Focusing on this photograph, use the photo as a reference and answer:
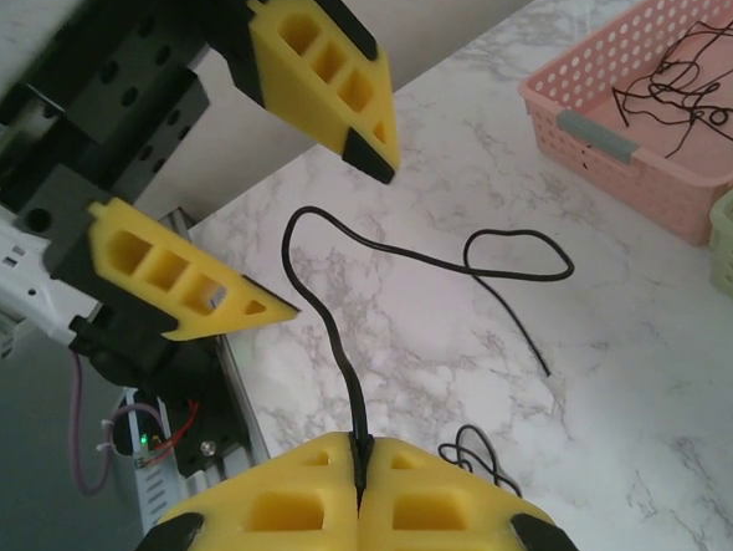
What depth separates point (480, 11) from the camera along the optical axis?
748 mm

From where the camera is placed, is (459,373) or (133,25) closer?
(133,25)

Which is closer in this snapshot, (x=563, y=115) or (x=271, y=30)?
(x=271, y=30)

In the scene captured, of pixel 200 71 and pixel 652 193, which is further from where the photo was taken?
pixel 200 71

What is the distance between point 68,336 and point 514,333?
36.1 centimetres

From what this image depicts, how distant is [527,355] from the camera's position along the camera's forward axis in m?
0.396

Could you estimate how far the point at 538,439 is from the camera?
355 mm

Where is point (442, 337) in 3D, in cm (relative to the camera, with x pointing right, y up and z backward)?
(6.7, -5.5, -43.3)

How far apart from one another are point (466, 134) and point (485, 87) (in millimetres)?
89

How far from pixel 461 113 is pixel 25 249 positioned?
48.6cm

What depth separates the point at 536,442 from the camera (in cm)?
35.4

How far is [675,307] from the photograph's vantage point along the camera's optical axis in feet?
1.232

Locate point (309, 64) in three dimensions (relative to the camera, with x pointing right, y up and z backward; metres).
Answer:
(-0.017, 0.064, -0.148)

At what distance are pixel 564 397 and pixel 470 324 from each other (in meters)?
0.099

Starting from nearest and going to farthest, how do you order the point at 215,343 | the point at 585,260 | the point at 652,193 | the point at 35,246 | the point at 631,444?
1. the point at 631,444
2. the point at 35,246
3. the point at 652,193
4. the point at 585,260
5. the point at 215,343

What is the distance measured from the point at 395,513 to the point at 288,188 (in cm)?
61.0

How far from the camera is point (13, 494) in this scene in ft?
1.663

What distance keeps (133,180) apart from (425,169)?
44.2 centimetres

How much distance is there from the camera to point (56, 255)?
129mm

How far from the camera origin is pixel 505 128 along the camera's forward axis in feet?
1.859

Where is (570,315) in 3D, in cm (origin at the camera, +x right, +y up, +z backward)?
(16.6, -3.2, -40.2)

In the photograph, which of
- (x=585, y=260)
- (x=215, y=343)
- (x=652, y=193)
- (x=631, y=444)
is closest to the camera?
(x=631, y=444)

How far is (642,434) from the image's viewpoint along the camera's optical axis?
33.3cm
